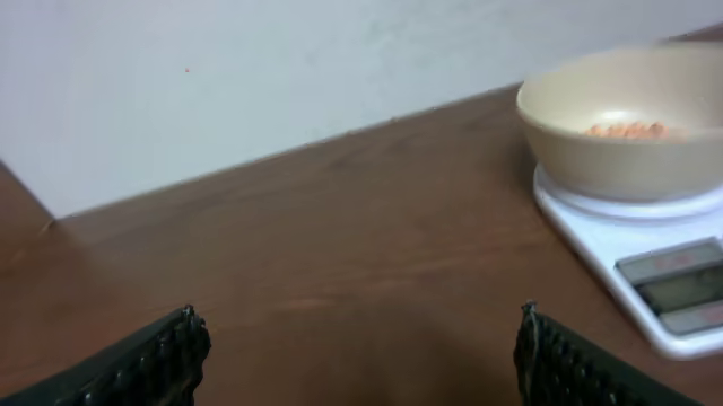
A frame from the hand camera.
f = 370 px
[INFO] forward reach from the jaw tips to the scale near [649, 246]: 136 mm
[INFO] required lateral move for the scale: right
[INFO] gripper-frame in-plane fingertip move to the bowl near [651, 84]: 250 mm right; 27 mm up
[INFO] depth reading for the bowl: 316 mm
